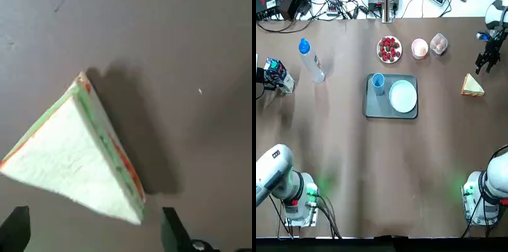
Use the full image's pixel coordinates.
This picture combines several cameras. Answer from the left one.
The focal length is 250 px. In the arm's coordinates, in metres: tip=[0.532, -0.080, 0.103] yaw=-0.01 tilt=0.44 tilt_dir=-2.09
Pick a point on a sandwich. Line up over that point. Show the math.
Sandwich: pixel (79, 157)
Where the gripper would land: (119, 149)
Gap right in the image ≈ -0.031 m
Gap up in the image ≈ 0.001 m
Image right, in the arm's axes = (cos(yaw), sin(yaw)) = (cos(-0.01), sin(-0.01)) = (1.000, -0.010)
Image up, in the arm's axes = (-sin(yaw), cos(yaw)) = (0.010, 1.000)
Move = gap right × image right + gap up × image up = -0.031 × (1.000, -0.010) + 0.001 × (0.010, 1.000) = (-0.031, 0.001) m
New position = tip + move = (0.532, -0.080) + (-0.031, 0.001) = (0.501, -0.079) m
Length of the move = √((-0.031)² + 0.001²) = 0.031 m
Lined up to begin with (within 0.02 m)? 0.031 ≥ 0.02, so no
